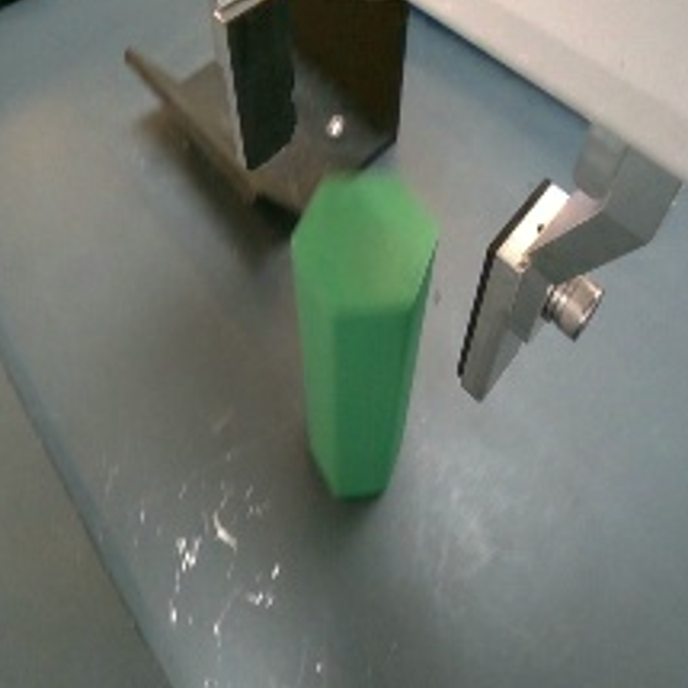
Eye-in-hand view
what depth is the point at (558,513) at approximately 208 mm
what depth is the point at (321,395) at approximately 165 mm
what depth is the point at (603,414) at approximately 227 mm
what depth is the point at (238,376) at approximately 235 mm
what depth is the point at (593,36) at approximately 64 mm
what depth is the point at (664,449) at approximately 220 mm
